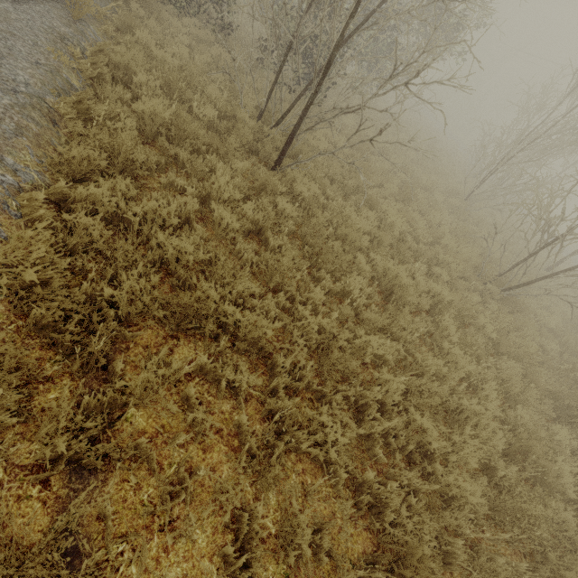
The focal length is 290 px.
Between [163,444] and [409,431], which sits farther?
[409,431]

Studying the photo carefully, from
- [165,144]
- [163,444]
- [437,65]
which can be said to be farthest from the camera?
[437,65]

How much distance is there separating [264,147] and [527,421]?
26.0 feet

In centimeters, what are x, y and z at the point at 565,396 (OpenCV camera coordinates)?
(616, 240, 643)

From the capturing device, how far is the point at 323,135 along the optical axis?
9469 millimetres

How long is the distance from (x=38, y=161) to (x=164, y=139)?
2.27 meters

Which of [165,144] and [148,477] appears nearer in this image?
[148,477]

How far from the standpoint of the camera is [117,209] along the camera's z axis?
146 inches

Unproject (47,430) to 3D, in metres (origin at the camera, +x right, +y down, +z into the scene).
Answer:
(-1.83, 1.07, 2.18)

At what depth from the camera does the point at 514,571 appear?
336 cm

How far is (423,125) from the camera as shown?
25.5 metres

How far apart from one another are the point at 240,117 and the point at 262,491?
23.9 feet

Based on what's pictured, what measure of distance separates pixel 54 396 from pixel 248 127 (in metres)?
6.56

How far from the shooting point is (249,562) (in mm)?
2355

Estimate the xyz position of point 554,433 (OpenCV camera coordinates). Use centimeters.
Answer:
(494, 269, 537)

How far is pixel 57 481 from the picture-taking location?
2.21 metres

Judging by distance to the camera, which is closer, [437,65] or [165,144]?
[165,144]

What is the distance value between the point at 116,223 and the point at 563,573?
694cm

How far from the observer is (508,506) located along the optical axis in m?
3.79

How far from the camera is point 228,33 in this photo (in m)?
10.1

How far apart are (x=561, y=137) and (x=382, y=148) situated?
255 inches

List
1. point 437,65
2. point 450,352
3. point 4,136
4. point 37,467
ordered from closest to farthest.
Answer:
point 37,467, point 4,136, point 450,352, point 437,65

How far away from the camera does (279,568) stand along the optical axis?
255 centimetres
